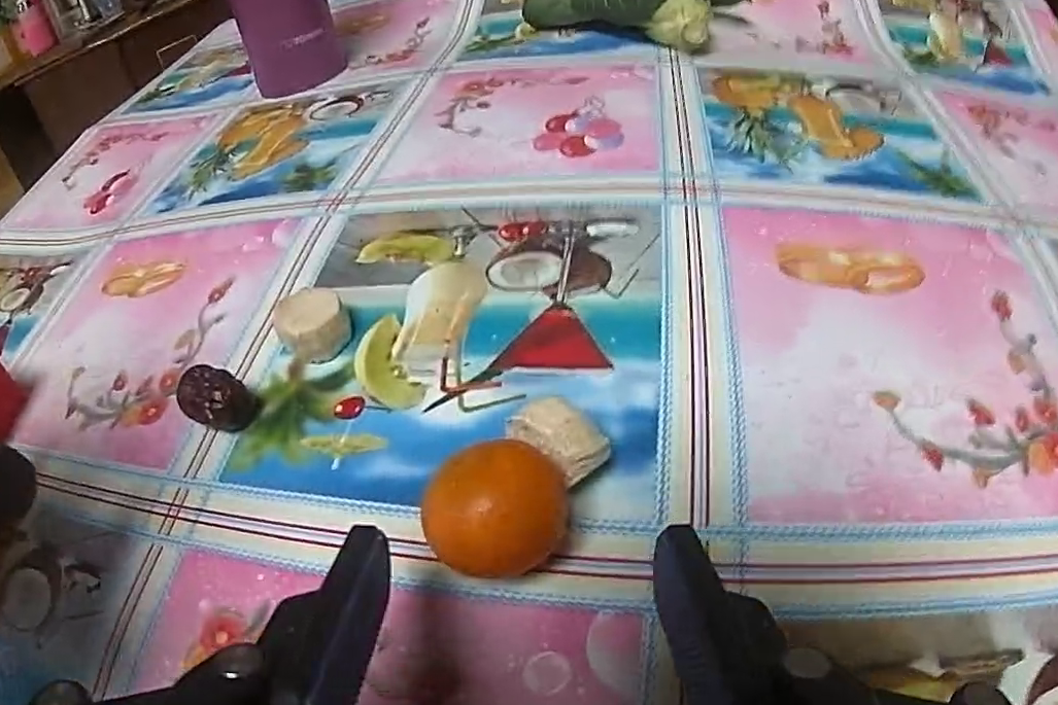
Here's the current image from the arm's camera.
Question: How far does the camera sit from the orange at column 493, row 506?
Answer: 0.125 metres

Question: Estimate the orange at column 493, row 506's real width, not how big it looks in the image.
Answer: 0.031 metres

